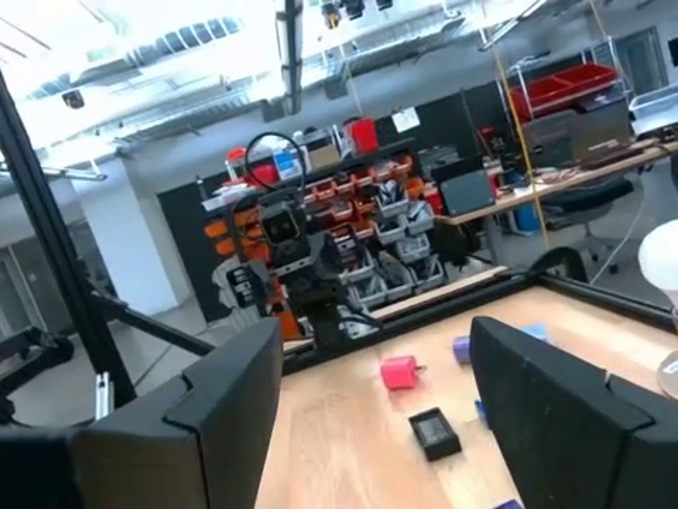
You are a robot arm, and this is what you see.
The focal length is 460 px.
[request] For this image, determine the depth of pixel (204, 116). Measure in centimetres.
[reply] 461.2 cm from the camera.
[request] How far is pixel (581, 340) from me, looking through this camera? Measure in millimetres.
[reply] The camera is 548 mm from pixel (581, 340).
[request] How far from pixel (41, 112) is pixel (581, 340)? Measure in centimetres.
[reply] It comes to 430.7 cm.
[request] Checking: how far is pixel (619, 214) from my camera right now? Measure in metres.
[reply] Its depth is about 3.070 m.
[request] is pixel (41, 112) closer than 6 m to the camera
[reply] Yep.
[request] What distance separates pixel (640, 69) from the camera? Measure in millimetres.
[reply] About 4804 mm from the camera.
